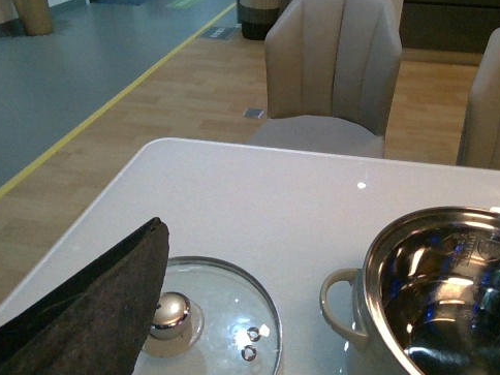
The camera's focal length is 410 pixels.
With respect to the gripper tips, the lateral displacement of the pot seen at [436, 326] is 135 mm right.
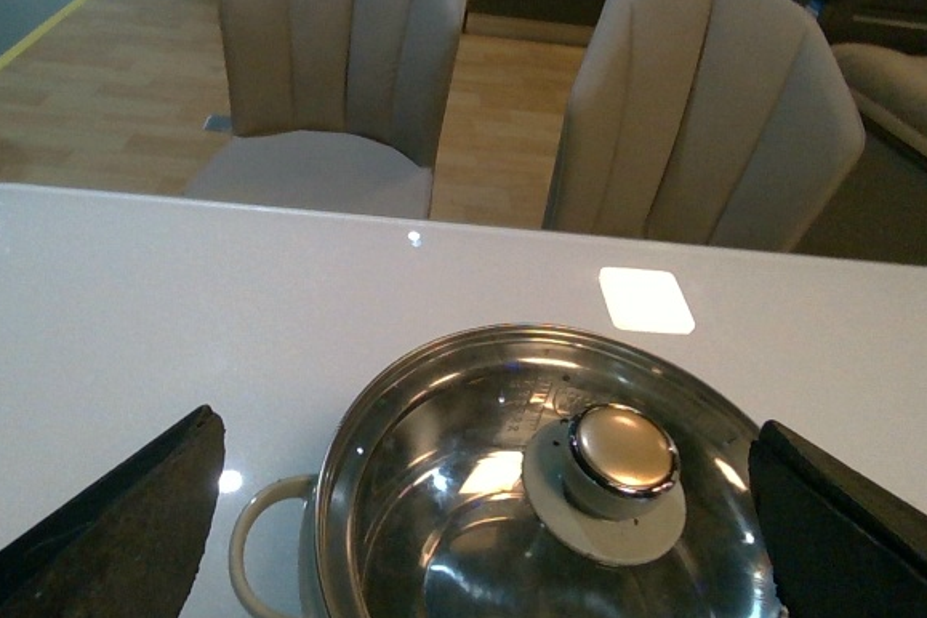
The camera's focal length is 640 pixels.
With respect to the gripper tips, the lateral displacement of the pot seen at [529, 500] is 33 mm right.
